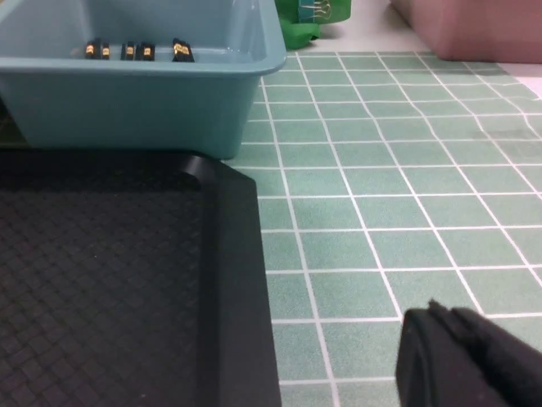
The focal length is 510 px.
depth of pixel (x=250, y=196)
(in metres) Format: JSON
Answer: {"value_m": 0.321}
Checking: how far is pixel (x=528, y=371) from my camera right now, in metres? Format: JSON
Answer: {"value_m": 0.083}
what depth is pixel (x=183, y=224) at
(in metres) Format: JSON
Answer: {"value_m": 0.344}
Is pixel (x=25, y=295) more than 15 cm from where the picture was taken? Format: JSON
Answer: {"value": true}
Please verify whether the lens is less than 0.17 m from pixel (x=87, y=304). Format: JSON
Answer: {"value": false}
